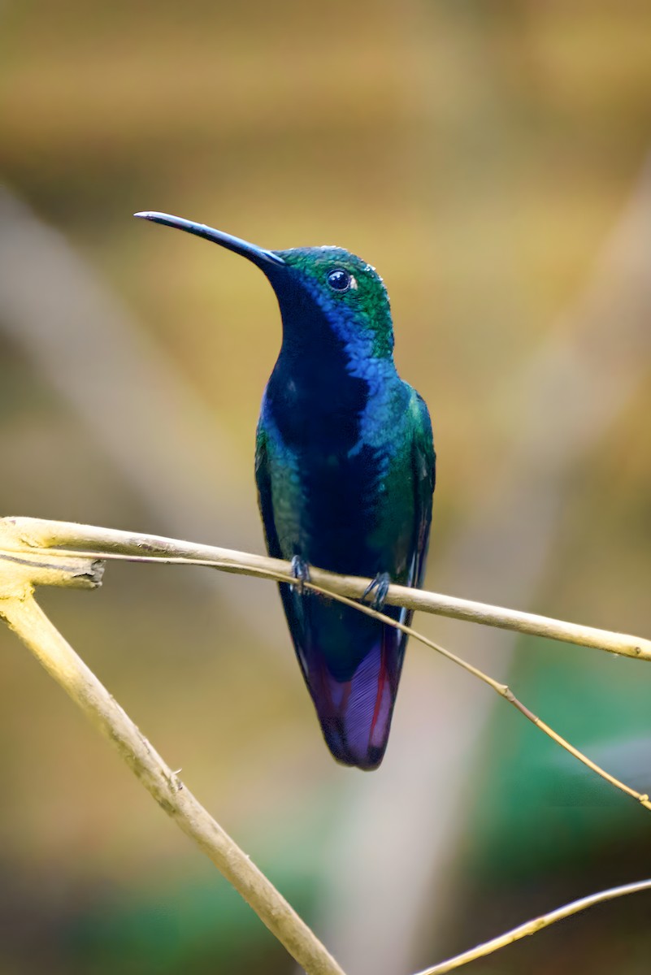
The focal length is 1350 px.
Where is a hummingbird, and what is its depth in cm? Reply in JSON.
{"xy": [341, 479], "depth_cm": 21.4}
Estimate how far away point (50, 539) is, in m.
0.176
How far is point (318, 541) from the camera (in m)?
0.220
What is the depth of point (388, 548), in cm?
22.3
